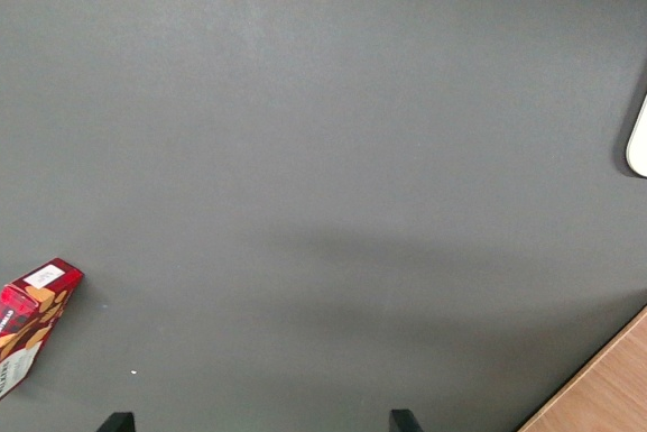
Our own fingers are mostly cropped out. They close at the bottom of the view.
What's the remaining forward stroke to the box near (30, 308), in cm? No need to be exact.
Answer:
approximately 33cm
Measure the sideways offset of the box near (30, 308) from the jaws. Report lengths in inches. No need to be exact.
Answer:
left by 11in
